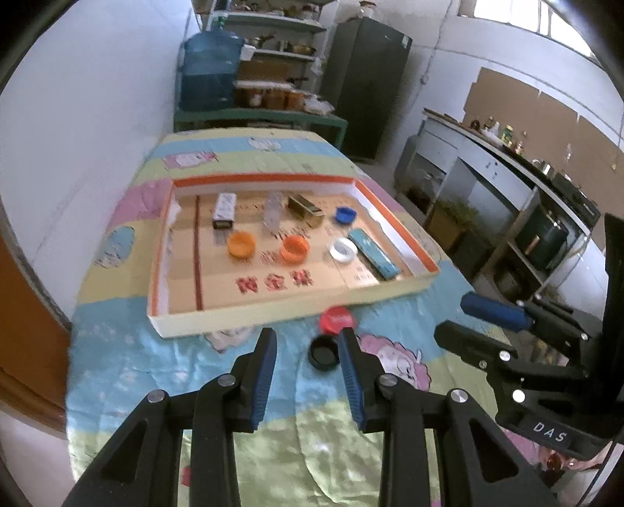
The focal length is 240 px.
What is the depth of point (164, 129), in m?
0.576
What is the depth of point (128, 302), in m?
0.178
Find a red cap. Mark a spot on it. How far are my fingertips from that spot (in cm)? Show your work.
Where the fingertips would meet: pixel (308, 335), depth: about 13.1 cm
Red cap: pixel (336, 317), depth: about 20.5 cm
Ahead = object depth - fingertip depth = 20.5 - 13.1 = 7.4 cm
Right of the fingertips: about 2.4 cm
Down from the fingertips: about 0.4 cm
Straight-line distance = sqrt(ahead^2 + right^2 + down^2) = sqrt(7.4^2 + 2.4^2 + 0.4^2) = 7.8 cm
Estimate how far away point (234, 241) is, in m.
0.242
